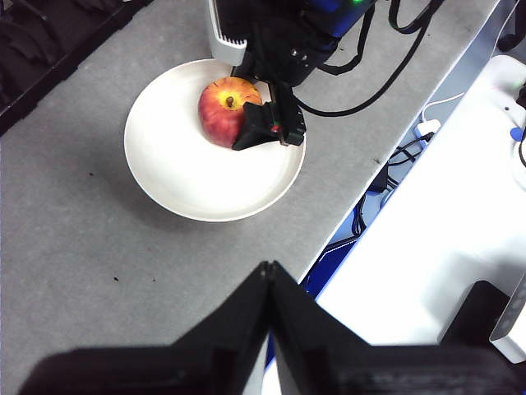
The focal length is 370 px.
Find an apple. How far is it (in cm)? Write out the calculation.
Position in the image: (222, 100)
Opposite edges: (206, 134), (244, 80)
Size in the image = sqrt((244 - 206)**2 + (134 - 80)**2) = 66 px
Real size ~ 7.4 cm
Depth = focal length * real size / size in the image = 370 * 7.4 / 66 = 41.5 cm
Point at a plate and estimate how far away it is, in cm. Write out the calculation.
Position in the image: (201, 180)
Opposite edges: (146, 87), (265, 208)
Size in the image = sqrt((265 - 146)**2 + (208 - 87)**2) = 170 px
Real size ~ 19.9 cm
Depth = focal length * real size / size in the image = 370 * 19.9 / 170 = 43.3 cm
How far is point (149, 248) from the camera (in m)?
0.401
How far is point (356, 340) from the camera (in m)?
0.080
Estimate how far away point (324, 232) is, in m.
0.418
